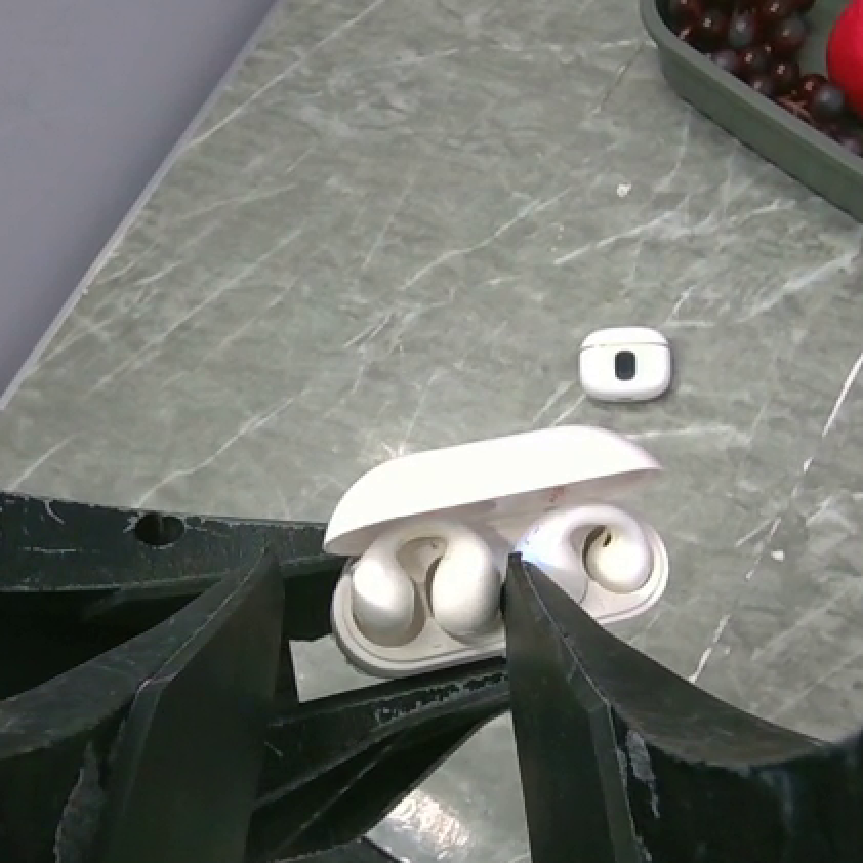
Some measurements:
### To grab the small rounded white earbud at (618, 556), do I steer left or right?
Right

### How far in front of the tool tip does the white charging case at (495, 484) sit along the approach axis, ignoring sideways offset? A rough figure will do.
Approximately 1 cm

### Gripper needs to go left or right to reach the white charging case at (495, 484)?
Right

